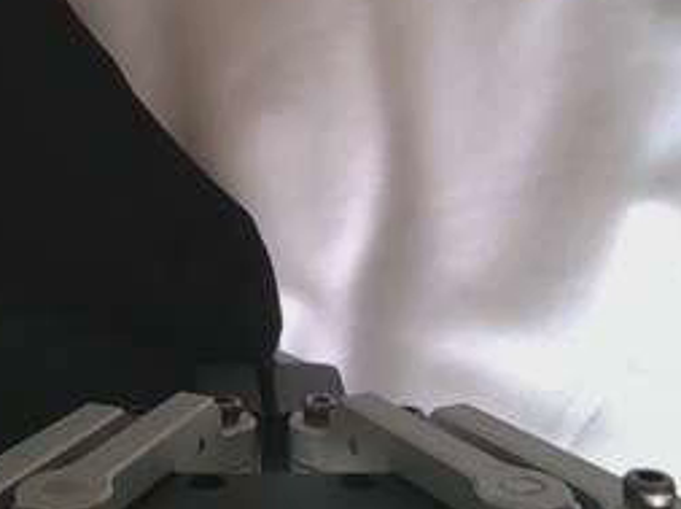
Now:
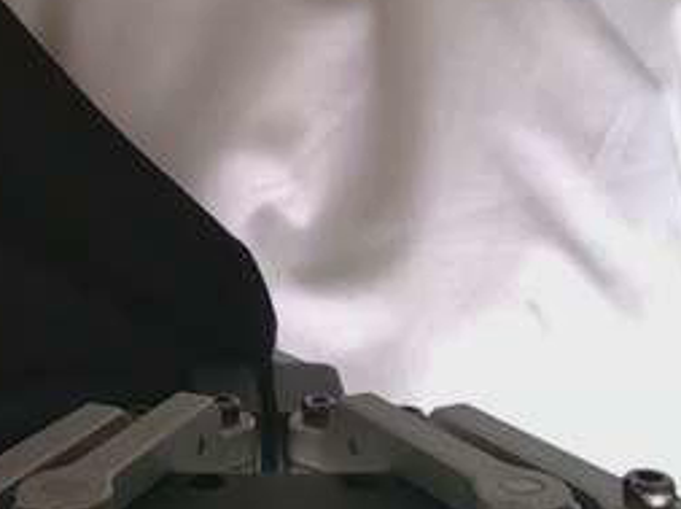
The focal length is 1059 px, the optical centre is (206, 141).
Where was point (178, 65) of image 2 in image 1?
[551, 117]
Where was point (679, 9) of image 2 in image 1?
out of view
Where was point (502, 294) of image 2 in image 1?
out of view
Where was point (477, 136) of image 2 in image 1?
out of view
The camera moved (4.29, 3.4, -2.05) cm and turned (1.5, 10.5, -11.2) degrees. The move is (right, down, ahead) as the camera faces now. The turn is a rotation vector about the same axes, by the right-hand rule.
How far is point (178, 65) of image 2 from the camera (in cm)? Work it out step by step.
Match in image 1: (551, 117)
Lens distortion: small
Corrected for the turn = (551, 117) rotated by (-1.5, -10.5, 11.2) degrees = (343, 191)
Shift in x = 343 - 178 = 165 px
Pixels from centre = 343 - 206 = 137 px
Depth = (focal length · move right - pixels from centre · move ahead) / shift = (1059 · 4.29 - 137 · (-2.05)) / 165 = (4543.11 - (-280.85)) / 165 = 4823.96 / 165 = 29.2 cm
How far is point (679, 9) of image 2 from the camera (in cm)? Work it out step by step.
Match in image 1: out of view, so can't triangulate
Depth by eye ≈ 30.5 cm
